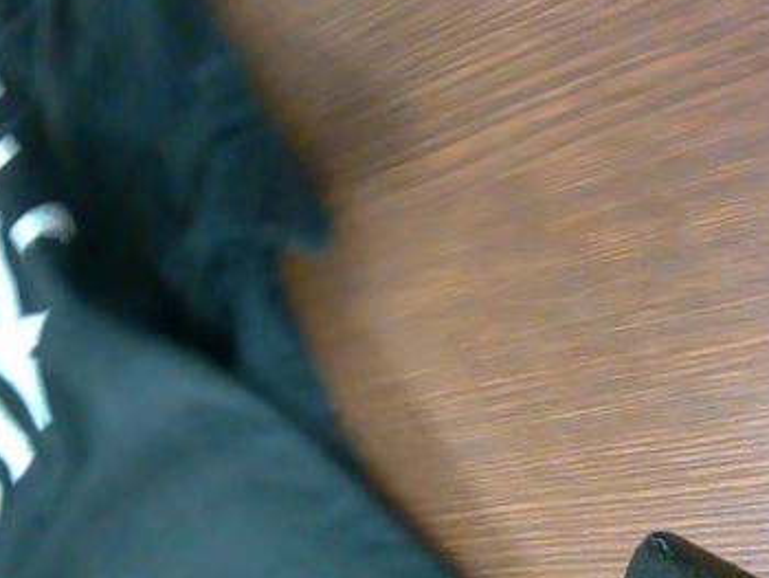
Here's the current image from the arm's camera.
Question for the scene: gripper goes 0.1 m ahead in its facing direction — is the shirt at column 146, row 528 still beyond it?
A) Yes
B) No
A
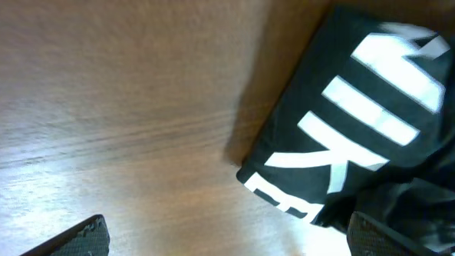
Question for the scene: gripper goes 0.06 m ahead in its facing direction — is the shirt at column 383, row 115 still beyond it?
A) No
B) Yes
B
